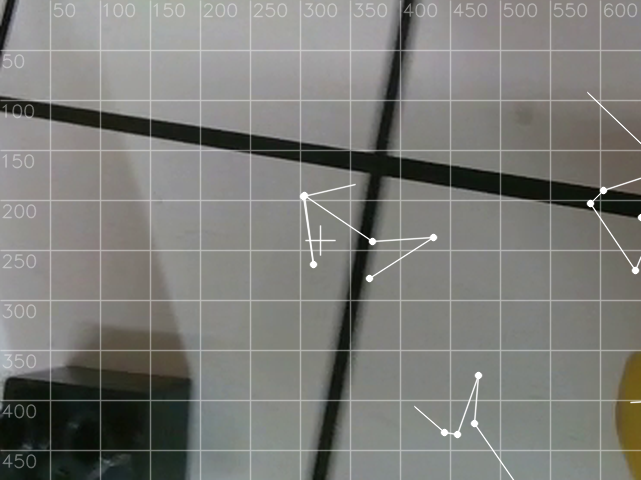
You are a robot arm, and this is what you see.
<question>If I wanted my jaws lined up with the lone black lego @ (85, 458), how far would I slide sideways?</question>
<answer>left 3.3 centimeters</answer>
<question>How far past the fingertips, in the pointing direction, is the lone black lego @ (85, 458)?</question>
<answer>1.3 centimeters</answer>
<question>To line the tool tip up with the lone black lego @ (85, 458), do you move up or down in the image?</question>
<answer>down</answer>
